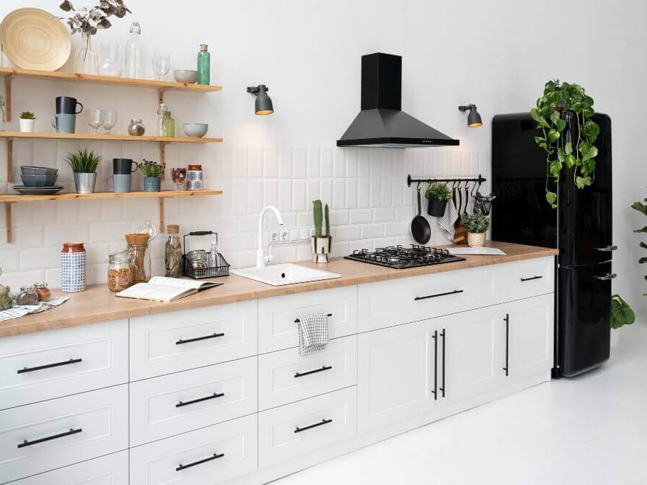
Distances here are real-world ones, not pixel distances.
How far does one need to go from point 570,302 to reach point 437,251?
1.10 metres

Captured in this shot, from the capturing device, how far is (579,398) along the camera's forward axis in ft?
12.8

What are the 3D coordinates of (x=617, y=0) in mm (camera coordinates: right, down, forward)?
(2737, -2256, 5613)

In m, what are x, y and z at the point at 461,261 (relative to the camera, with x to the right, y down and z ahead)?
(0.82, 0.11, 3.58)

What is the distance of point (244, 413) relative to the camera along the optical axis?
8.74 feet

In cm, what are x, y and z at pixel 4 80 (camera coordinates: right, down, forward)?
(-137, -69, 254)

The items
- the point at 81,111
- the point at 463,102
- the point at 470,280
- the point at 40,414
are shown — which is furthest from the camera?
the point at 463,102

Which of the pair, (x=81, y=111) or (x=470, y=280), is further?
(x=470, y=280)

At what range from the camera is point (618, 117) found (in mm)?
5649

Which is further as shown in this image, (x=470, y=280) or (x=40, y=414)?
(x=470, y=280)

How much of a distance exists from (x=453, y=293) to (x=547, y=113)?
1502 millimetres

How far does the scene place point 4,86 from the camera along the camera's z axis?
255 centimetres

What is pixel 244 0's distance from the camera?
3.25m

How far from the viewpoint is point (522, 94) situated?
4781 mm

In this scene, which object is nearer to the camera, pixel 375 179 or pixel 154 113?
pixel 154 113

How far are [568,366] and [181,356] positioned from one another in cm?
286

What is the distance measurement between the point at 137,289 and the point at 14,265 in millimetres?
572

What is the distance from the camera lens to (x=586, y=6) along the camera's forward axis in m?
5.25

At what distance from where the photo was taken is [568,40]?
5.09 m

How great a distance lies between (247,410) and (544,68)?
3791 mm

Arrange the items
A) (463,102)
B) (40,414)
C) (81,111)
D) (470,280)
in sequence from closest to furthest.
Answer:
(40,414), (81,111), (470,280), (463,102)

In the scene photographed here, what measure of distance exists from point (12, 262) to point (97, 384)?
0.78 m

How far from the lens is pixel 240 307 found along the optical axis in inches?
103
